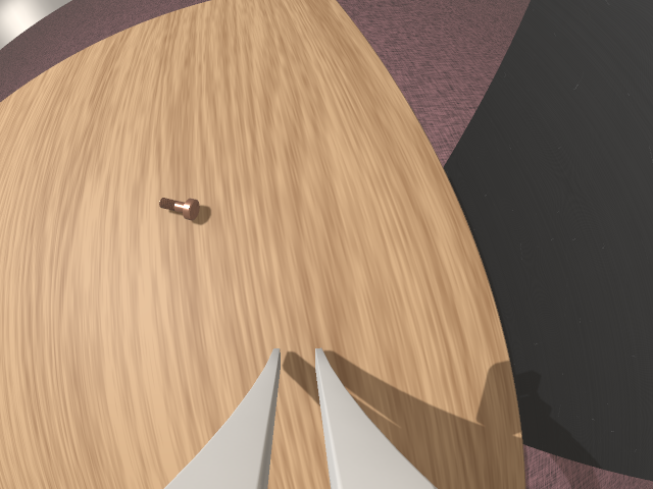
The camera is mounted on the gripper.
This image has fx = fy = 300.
[request] For the spot at pixel (x=126, y=65) and the bolt seen at (x=186, y=208), which is farther from the camera?
[reply] The spot at pixel (x=126, y=65)
[request] For the spot at pixel (x=96, y=208) and the spot at pixel (x=160, y=101), which is farther from the camera?
[reply] The spot at pixel (x=160, y=101)
[request] For the spot at pixel (x=552, y=123) and the spot at pixel (x=296, y=17), which is farther from the camera?
[reply] The spot at pixel (x=552, y=123)
[request] Work out how far the spot at pixel (x=354, y=67) is from the camera's viewpoint. (in cm) A rough figure will do. Spell it out.
[reply] Twenty centimetres
[request] I want to know how far the spot at pixel (x=320, y=54) is from the camera. (in cm) A rough figure will do. Spell it out.
[reply] Twenty centimetres
